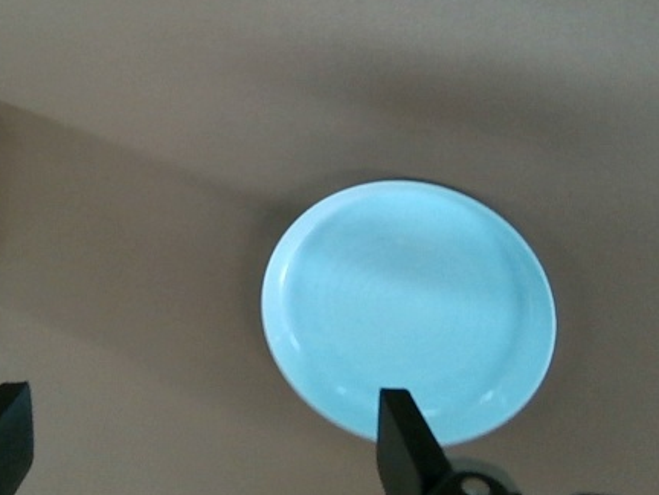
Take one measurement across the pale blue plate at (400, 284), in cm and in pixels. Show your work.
Physical size: about 18.3 cm
Edges: (263, 301), (554, 320)
Apparent size = sqrt((554 - 263)^2 + (320 - 301)^2) = 292 px
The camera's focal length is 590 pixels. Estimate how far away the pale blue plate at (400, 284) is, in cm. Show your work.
Depth = focal length * physical size / apparent size = 590 * 18.3 / 292 = 37.0 cm
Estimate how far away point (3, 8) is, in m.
0.44
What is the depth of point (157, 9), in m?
0.40
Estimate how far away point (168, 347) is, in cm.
46.4
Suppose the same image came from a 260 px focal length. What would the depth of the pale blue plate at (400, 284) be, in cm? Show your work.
Depth = focal length * physical size / apparent size = 260 * 18.3 / 292 = 16.3 cm
